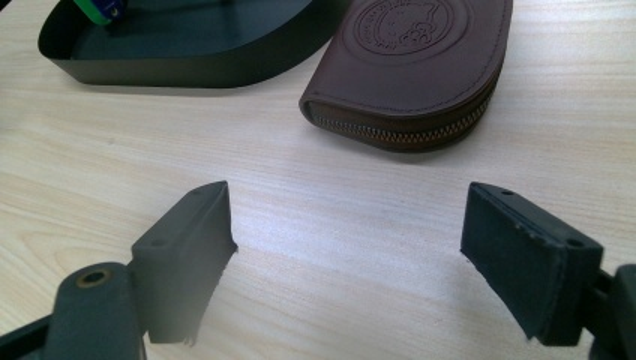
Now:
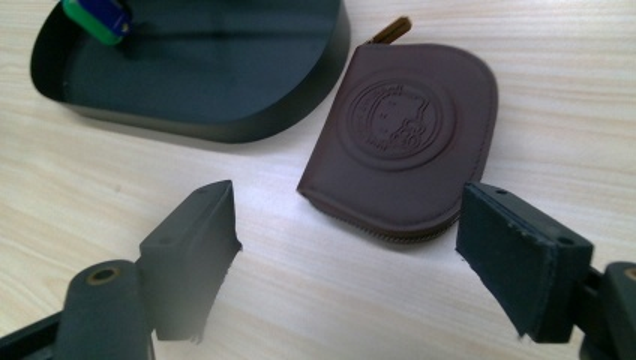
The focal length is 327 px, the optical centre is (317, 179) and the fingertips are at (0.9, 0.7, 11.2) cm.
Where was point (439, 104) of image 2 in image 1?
[449, 6]
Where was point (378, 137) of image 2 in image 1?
[387, 40]
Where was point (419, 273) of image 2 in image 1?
[438, 182]
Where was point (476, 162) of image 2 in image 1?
[495, 46]
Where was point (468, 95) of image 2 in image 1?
out of view
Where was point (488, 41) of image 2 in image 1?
out of view
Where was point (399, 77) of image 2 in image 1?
out of view
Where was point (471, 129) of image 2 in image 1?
[487, 20]
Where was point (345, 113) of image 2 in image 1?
[351, 26]
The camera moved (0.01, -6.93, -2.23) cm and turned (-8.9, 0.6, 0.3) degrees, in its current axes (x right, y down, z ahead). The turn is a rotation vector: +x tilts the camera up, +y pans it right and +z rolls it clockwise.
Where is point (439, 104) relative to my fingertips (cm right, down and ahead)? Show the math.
In image 1: (449, 6)
Lens distortion: small
Without the rotation = (449, 6) rotated by (8.9, -0.6, -0.3) degrees = (457, -65)
Shift in y = -65 - 104 = -169 px
Pixels from centre = -65 - 179 = -244 px
Depth = (focal length · move down - pixels from centre · move ahead) / shift = (327 · (-6.93) - (-244) · (-2.23)) / (-169) = (-2266.11 - 544.12) / (-169) = -2810.23 / (-169) = 16.6 cm
Right of the camera = (x - centre x) · depth / focal length = (439 - 317) · 16.6 / 327 = 6.2 cm
Down from the camera = (y - centre y) · depth / focal length = (104 - 179) · 16.6 / 327 = -3.8 cm
Offset = (right, down, depth) - fingertips = (6.2, -3.8, 16.6) - (0.9, 0.7, 11.2) = (5.3, -4.5, 5.4) cm
Between the fingers? no
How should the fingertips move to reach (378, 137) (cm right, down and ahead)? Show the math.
In image 1: (387, 40)
Lens distortion: small
Without the rotation = (387, 40) rotated by (8.9, -0.6, -0.3) degrees = (388, -25)
Shift in y = -25 - 137 = -162 px
Pixels from centre = -25 - 179 = -204 px
Depth = (focal length · move down - pixels from centre · move ahead) / shift = (327 · (-6.93) - (-204) · (-2.23)) / (-162) = (-2266.11 - 454.92) / (-162) = -2721.03 / (-162) = 16.8 cm
Right of the camera = (x - centre x) · depth / focal length = (378 - 317) · 16.8 / 327 = 3.1 cm
Down from the camera = (y - centre y) · depth / focal length = (137 - 179) · 16.8 / 327 = -2.2 cm
Offset = (right, down, depth) - fingertips = (3.1, -2.2, 16.8) - (0.9, 0.7, 11.2) = (2.2, -2.9, 5.6) cm
Between the fingers? no
